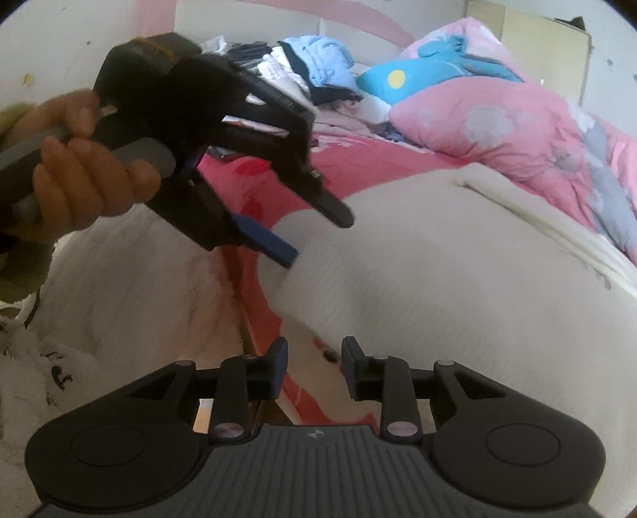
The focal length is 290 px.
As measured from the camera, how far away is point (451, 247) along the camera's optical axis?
220mm

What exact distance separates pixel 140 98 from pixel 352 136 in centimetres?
48.1

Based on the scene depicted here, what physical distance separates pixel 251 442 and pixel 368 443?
23 millimetres

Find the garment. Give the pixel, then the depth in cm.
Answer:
(438, 279), 18.8 cm

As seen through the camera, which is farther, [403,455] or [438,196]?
[438,196]

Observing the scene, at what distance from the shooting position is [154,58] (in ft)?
0.379

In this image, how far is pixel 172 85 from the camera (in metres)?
0.121

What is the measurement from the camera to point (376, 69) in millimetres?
677

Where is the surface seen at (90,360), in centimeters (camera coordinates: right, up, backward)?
(-15.9, -6.0, -16.2)

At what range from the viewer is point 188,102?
0.425 ft

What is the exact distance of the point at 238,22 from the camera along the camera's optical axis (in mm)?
787

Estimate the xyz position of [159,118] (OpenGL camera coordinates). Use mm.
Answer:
(-87, 86, -134)

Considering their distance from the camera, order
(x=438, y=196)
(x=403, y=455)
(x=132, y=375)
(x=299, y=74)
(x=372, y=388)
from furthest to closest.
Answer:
(x=299, y=74) → (x=438, y=196) → (x=132, y=375) → (x=372, y=388) → (x=403, y=455)

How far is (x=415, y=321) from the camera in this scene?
0.166m

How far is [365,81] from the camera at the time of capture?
0.700 meters

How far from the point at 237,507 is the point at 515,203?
1.471ft

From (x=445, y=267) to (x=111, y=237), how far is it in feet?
0.893

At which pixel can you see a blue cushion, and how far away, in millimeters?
(390, 80), 645 millimeters

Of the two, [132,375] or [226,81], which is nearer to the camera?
[226,81]
